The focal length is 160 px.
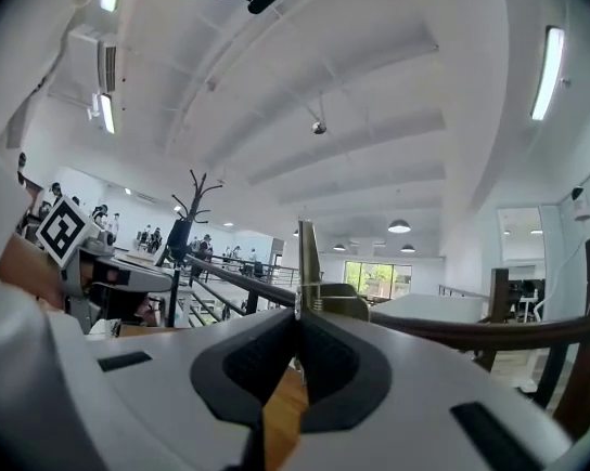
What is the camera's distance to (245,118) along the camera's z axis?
2.821 metres

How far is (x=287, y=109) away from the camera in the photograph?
8.329ft

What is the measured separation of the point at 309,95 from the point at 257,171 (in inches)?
119.86

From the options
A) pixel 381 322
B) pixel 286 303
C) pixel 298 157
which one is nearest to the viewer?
pixel 381 322

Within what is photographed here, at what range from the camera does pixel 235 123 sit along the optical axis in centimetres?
297.3

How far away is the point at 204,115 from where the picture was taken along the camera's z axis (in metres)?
2.700

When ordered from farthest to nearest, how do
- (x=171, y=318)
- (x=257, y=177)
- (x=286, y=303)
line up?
(x=257, y=177)
(x=171, y=318)
(x=286, y=303)

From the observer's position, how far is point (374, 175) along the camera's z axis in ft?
12.493

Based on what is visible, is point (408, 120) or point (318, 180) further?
point (318, 180)

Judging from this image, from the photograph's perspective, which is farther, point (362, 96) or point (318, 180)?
point (318, 180)

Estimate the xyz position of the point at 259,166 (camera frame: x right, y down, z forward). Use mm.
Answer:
(-1050, -2043, 4540)

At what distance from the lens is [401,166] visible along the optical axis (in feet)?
10.495

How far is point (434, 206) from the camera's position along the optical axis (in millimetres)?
4134

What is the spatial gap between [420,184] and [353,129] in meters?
2.331

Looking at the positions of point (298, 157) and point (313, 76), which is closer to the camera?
point (313, 76)

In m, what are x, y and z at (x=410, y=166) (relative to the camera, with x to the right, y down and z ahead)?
(2.669, -1.592, 3.105)

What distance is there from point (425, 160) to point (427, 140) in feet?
1.955

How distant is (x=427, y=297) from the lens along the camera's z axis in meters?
1.496

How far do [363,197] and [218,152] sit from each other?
4448mm

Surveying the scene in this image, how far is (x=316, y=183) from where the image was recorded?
190.11 inches

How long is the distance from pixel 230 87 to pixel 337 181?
347.8 cm

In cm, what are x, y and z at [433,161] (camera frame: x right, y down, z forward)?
(303.8, -160.2, 272.6)

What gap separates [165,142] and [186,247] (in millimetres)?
4357
